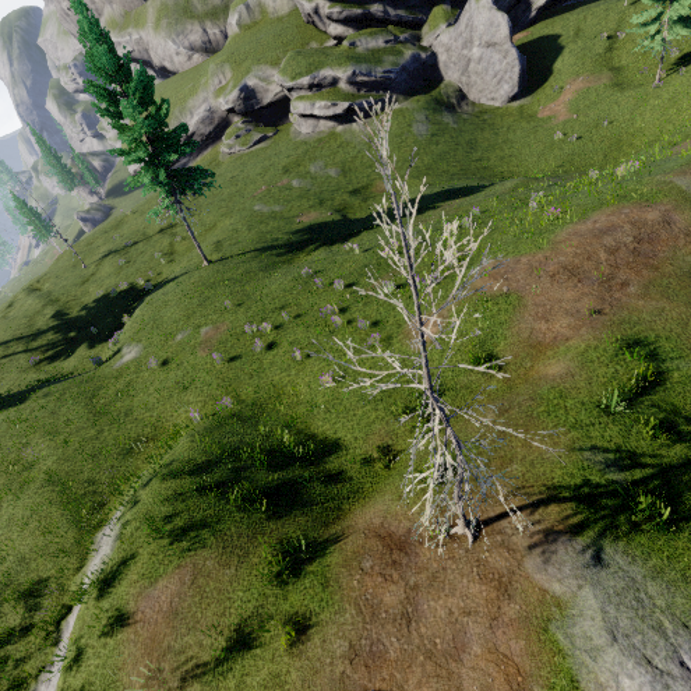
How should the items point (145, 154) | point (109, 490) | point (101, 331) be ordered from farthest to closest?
point (101, 331), point (145, 154), point (109, 490)

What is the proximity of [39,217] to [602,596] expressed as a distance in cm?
8900

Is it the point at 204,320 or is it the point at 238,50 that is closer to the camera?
the point at 204,320

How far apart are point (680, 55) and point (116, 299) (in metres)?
48.7

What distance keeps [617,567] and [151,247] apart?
39730mm

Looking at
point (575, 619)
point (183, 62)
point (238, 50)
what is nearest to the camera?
point (575, 619)

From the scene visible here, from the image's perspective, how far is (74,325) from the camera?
3283 centimetres

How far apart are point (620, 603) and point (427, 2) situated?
56.0 metres

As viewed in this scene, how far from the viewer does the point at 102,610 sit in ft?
35.1

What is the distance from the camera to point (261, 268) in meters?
28.8

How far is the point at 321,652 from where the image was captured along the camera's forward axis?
29.8 ft

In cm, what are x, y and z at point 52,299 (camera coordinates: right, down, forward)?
(-2511, -387, 3667)

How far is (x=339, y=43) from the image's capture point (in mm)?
49979

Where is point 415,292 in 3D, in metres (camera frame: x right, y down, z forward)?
(0.74, -0.56, 5.01)

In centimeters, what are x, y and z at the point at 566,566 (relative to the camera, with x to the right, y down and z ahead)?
(446, 453, 921)

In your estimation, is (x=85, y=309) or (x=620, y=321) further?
(x=85, y=309)

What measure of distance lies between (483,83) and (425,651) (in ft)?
164

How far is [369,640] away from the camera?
9.04 metres

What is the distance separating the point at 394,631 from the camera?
356 inches

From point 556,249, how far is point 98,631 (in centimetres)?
1960

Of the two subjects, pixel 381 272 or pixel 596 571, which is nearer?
pixel 596 571

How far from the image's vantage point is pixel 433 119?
44.1 meters

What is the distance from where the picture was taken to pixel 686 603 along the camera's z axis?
8.28m
